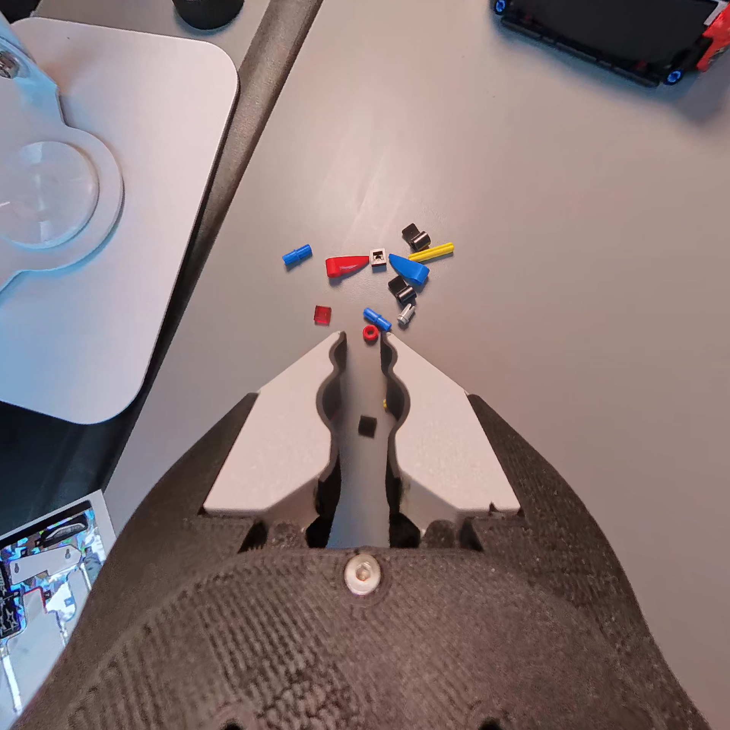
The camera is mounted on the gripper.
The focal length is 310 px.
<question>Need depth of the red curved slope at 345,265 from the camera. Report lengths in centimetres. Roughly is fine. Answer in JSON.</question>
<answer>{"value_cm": 16}</answer>
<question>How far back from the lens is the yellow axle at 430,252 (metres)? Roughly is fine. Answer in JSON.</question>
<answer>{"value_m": 0.15}</answer>
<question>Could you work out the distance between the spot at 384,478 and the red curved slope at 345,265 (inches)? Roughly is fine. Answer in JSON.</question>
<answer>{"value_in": 4}</answer>
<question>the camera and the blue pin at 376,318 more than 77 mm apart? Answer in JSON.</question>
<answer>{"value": true}</answer>
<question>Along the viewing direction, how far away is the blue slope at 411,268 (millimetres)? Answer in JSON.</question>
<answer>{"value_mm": 153}</answer>
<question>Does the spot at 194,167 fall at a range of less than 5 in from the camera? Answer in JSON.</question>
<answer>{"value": false}</answer>
